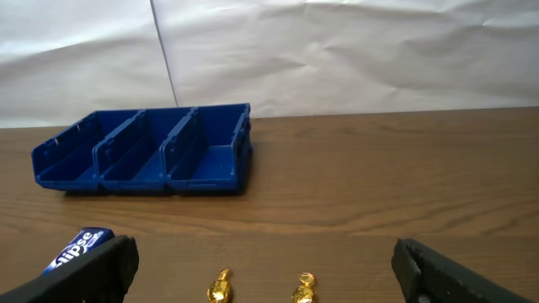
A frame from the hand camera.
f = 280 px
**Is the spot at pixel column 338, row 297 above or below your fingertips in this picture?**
The spot at pixel column 338, row 297 appears below the fingertips in the picture.

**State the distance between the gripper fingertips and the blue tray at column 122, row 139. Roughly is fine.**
The blue tray at column 122, row 139 lies roughly 40 centimeters from the fingertips.

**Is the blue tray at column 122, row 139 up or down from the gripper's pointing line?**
For pointing at the blue tray at column 122, row 139, the required vertical shift in gripper coordinates is down.

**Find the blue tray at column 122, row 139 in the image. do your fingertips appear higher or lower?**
The fingertips are lower in the image.

